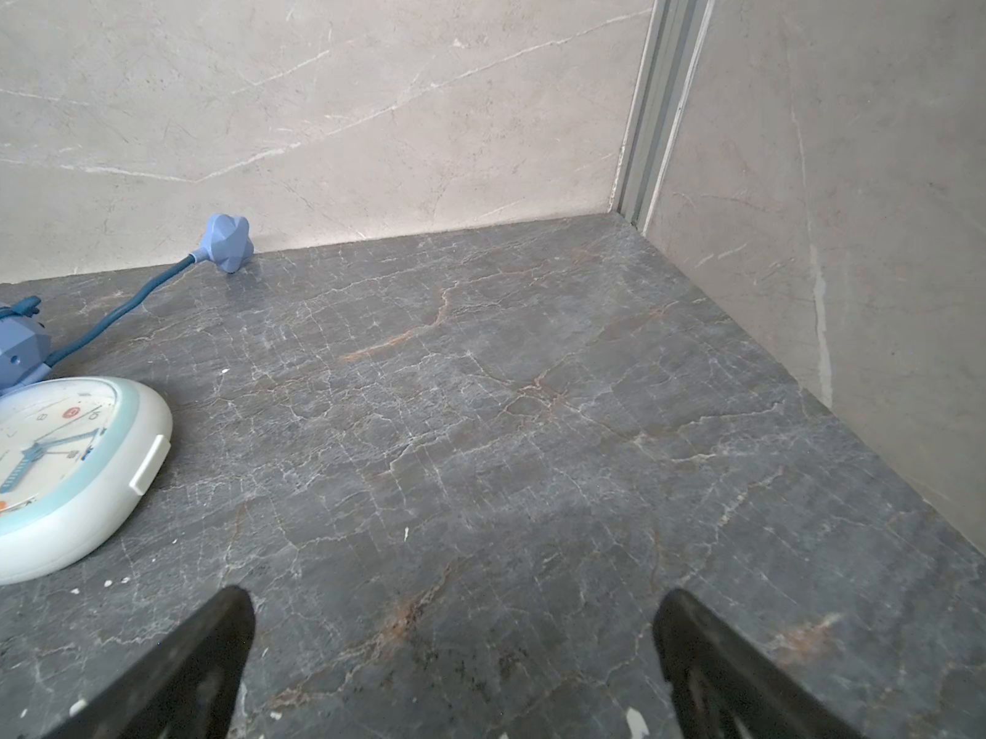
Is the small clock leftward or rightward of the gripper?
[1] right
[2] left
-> [2] left
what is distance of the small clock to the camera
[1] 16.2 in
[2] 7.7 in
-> [2] 7.7 in
